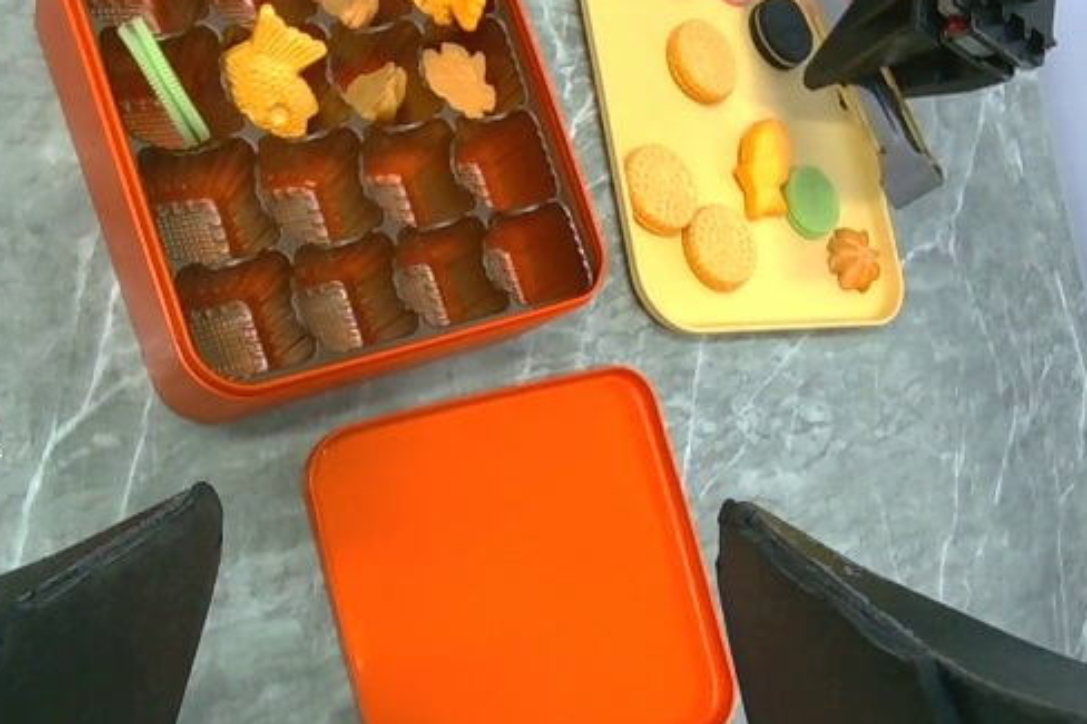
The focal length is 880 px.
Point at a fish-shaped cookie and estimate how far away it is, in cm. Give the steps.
Pixel: (268, 61)
Edge pixels: (248, 116), (305, 34)
Size in the image = √((305 - 248)² + (116 - 34)²) = 100 px
Real size ≈ 3.8 cm
Depth = focal length × real size / size in the image = 880 × 3.8 / 100 = 33.4 cm
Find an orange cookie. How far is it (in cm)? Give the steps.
Pixel: (660, 181)
Edge pixels: (650, 146), (672, 235)
Size in the image = √((672 - 650)² + (235 - 146)²) = 92 px
Real size ≈ 5.0 cm
Depth = focal length × real size / size in the image = 880 × 5.0 / 92 = 47.8 cm
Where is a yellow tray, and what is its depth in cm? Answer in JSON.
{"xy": [794, 292], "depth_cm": 51.7}
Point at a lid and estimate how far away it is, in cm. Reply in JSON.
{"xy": [515, 578], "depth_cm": 39.0}
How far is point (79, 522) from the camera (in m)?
0.307
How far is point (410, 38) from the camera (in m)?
0.365
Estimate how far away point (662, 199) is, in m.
0.460
